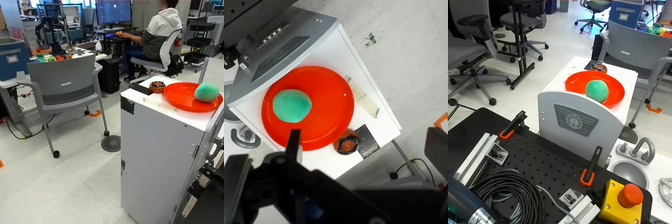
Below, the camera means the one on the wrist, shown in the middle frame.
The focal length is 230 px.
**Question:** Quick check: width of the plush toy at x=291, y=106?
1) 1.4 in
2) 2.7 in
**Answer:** 2

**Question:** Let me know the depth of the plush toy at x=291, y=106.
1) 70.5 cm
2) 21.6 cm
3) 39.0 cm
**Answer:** 3

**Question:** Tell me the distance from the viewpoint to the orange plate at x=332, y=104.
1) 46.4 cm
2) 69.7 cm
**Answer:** 1

